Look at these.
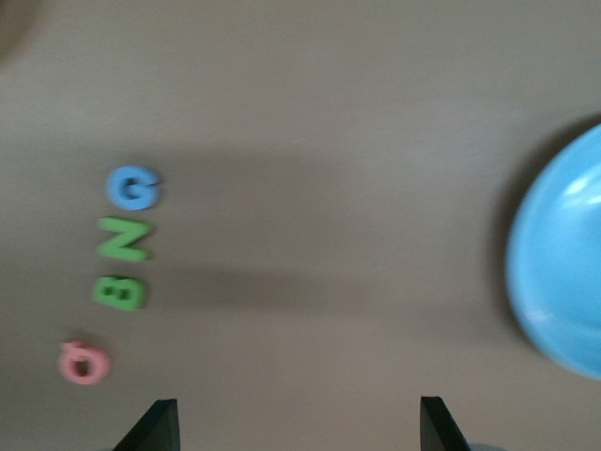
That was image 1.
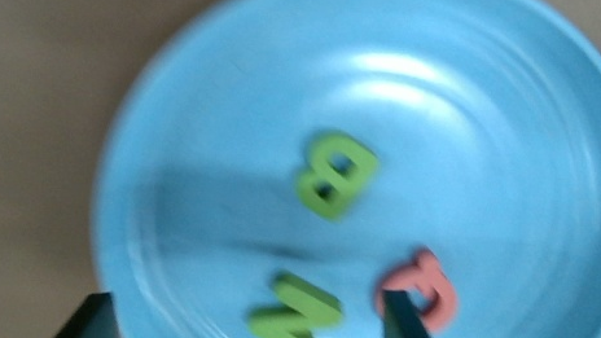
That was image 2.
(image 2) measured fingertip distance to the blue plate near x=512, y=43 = 12.7 centimetres.
